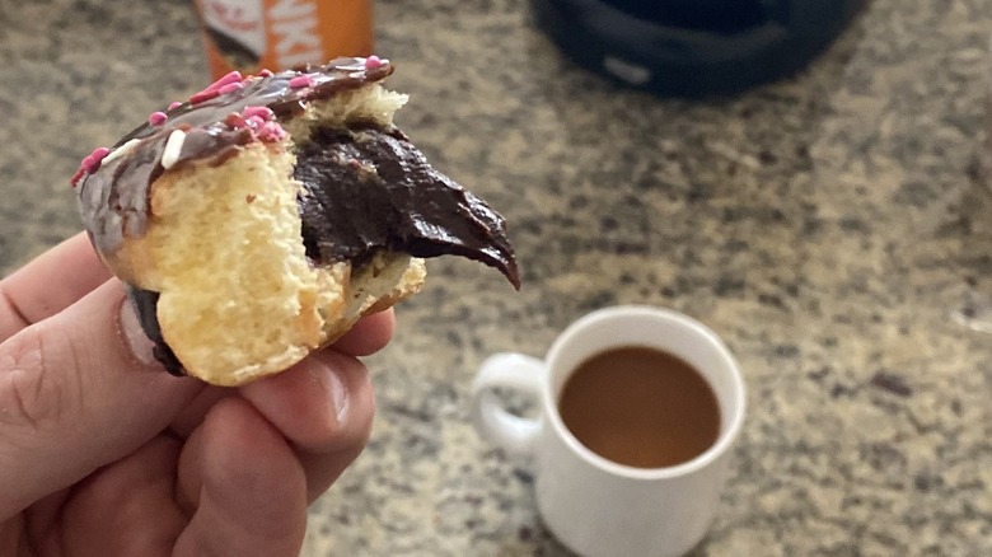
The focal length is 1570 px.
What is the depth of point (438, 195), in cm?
27.3
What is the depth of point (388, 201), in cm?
27.0
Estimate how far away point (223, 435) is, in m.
0.292
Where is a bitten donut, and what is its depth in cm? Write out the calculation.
Location: (275, 216)
Edges: (96, 247), (477, 197)
Size in the image = √((477 − 96)² + (247 − 197)²) = 384 px
Real size ≈ 6.3 cm
Depth = focal length × real size / size in the image = 1570 × 6.3 / 384 = 25.8 cm
